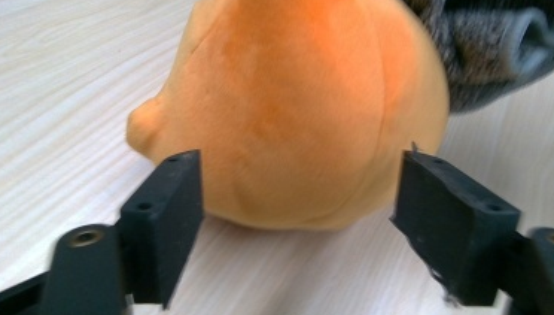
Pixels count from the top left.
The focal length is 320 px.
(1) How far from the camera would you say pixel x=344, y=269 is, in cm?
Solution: Roughly 16.5 centimetres from the viewpoint.
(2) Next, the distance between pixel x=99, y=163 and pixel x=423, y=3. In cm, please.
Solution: Straight line: 18.4 centimetres.
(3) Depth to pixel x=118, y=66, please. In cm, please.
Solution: Roughly 23.8 centimetres from the viewpoint.
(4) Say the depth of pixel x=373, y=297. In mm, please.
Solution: Maybe 158 millimetres.
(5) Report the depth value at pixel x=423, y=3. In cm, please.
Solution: I'd say 13.8 centimetres.
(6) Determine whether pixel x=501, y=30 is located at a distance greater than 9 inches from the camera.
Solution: no
